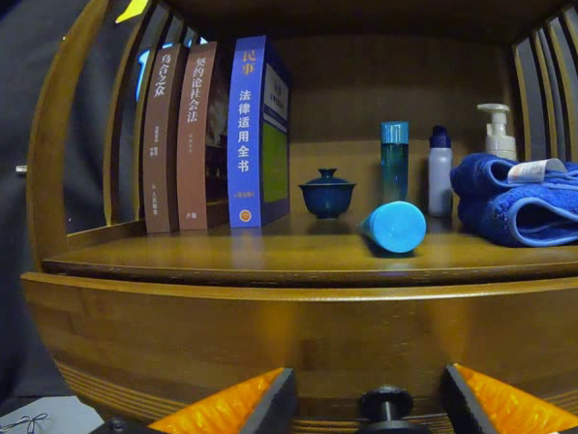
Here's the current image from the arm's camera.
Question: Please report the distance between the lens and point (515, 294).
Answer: 106 millimetres.

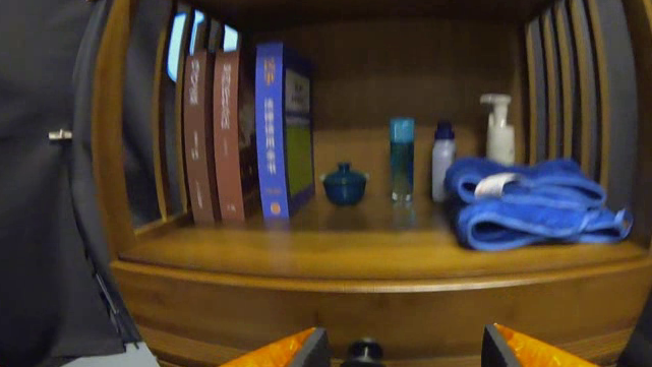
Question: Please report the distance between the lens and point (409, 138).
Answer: 480 millimetres.

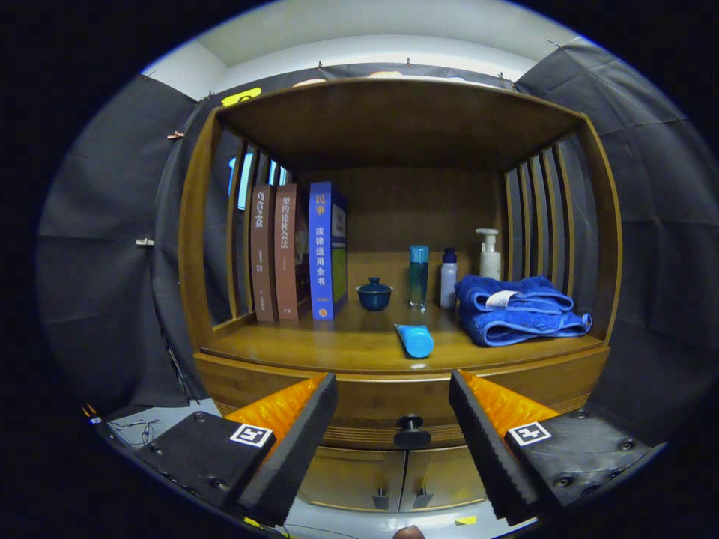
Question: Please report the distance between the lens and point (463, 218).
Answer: 539 millimetres.

